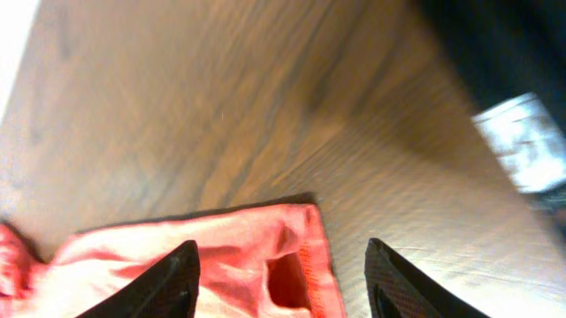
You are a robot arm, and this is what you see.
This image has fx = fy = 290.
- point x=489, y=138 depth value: 12 cm
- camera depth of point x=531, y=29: 11 cm
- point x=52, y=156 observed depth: 34 cm
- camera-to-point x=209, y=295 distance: 22 cm
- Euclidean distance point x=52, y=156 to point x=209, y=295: 27 cm
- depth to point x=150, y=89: 23 cm
